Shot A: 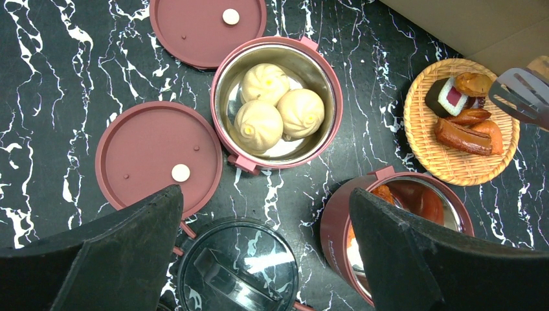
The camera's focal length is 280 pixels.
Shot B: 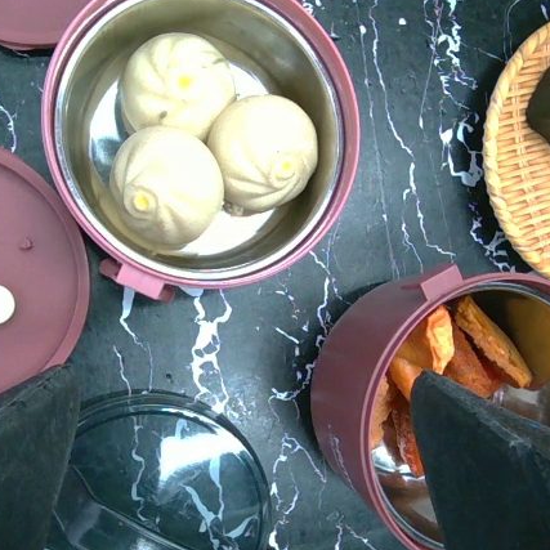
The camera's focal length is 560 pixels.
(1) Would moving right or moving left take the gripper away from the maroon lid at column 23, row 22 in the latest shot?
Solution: right
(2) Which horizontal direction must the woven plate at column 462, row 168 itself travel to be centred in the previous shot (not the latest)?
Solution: left
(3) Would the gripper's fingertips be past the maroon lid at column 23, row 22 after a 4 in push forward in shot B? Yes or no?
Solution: no
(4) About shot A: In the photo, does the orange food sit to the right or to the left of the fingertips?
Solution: right
